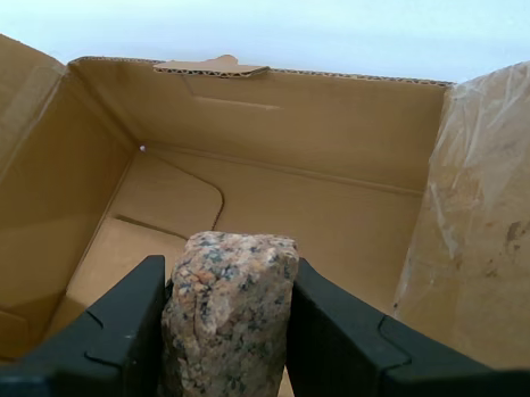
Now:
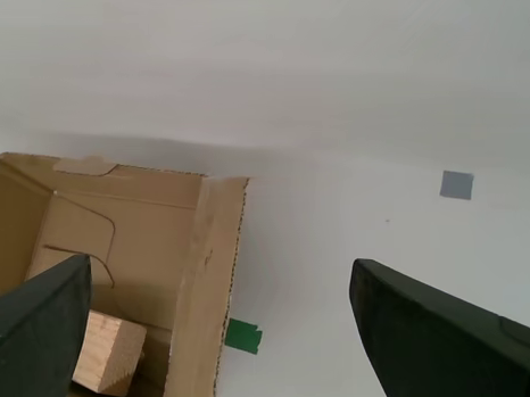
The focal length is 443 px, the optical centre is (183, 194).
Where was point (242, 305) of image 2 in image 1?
hidden
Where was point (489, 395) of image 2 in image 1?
on the gripper
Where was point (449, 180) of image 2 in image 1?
out of view
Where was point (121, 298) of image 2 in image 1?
hidden
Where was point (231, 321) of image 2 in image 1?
hidden
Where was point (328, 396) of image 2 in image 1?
out of view
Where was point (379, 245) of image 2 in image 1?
out of view
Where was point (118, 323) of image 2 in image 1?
hidden
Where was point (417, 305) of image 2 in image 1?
on the gripper
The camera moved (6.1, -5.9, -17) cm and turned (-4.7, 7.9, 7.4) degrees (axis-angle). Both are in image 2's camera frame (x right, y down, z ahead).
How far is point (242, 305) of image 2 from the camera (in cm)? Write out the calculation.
Same point in image 1: hidden, so can't triangulate
Depth ≈ 42.6 cm
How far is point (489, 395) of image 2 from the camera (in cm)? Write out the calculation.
Same point in image 1: it moves with the camera, so can't triangulate
Depth ≈ 6.3 cm
